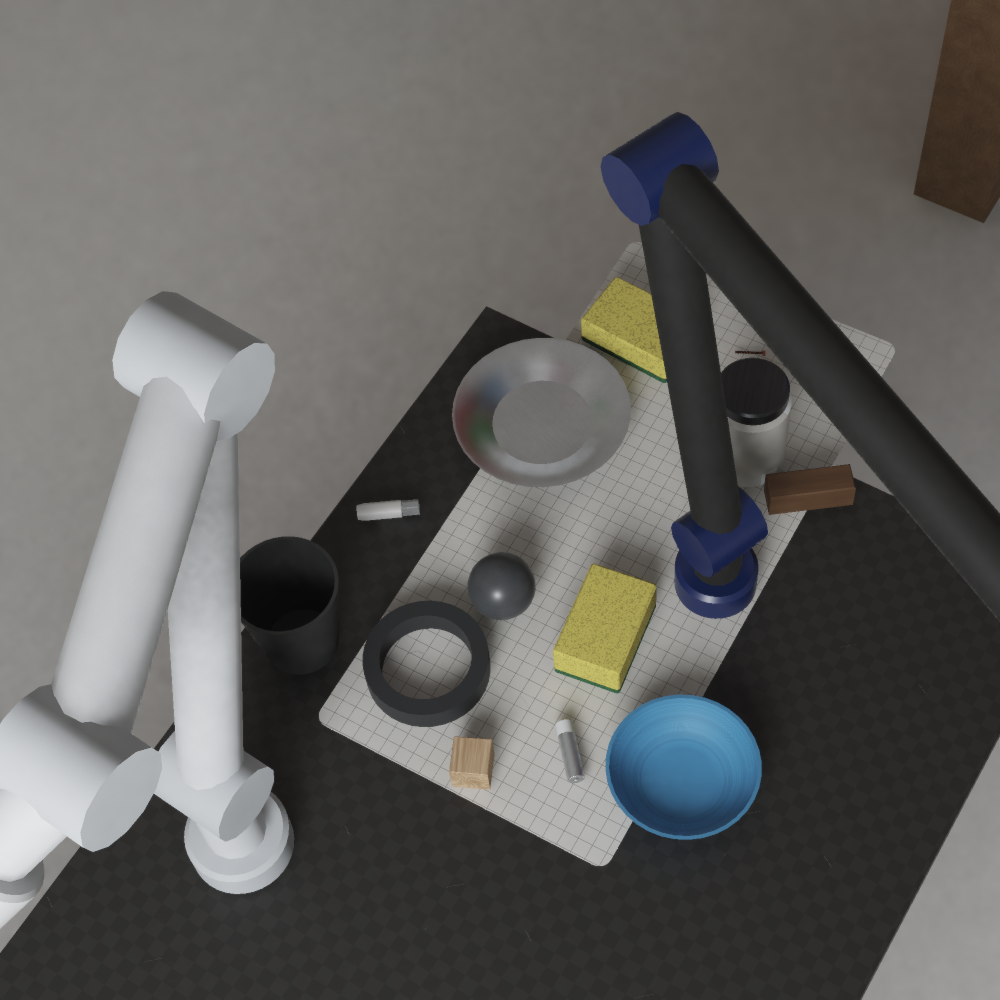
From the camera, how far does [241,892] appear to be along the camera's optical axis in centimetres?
147.9

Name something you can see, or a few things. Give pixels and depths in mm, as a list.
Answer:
- sponge (625, 328): 1699 mm
- cup (290, 601): 1595 mm

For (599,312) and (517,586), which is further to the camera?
(599,312)

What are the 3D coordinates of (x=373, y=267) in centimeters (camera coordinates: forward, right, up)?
(296.6, -19.8, 36.3)

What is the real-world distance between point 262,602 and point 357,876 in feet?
0.794

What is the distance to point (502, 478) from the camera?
1639 mm

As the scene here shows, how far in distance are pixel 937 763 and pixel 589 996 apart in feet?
1.094

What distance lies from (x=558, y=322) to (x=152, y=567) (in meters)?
1.910

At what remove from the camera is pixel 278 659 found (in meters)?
1.550

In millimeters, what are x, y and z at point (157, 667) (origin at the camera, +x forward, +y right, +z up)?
(2631, -474, -232)

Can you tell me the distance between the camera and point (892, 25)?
316.0 centimetres

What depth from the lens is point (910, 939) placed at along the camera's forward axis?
237.2cm

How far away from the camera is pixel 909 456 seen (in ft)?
3.673

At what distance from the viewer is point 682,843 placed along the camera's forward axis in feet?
4.869

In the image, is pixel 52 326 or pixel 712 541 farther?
pixel 52 326

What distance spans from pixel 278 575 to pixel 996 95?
1.584m

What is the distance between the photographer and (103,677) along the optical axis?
0.999 meters

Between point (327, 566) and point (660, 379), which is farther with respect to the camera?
point (660, 379)
